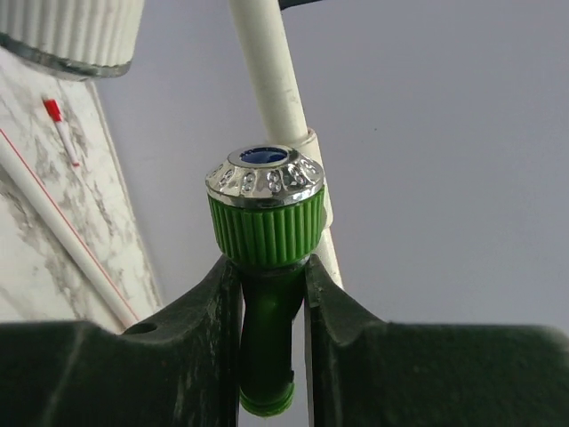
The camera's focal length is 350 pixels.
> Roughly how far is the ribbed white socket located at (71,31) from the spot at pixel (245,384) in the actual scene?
11.6 cm
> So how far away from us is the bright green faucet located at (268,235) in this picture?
10.1 cm
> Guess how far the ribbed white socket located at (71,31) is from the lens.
8.5 cm
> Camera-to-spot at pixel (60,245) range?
49.9 cm
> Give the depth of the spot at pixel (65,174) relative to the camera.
53.7 cm
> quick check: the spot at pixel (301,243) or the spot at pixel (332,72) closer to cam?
The spot at pixel (301,243)
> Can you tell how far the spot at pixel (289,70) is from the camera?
18.7 cm
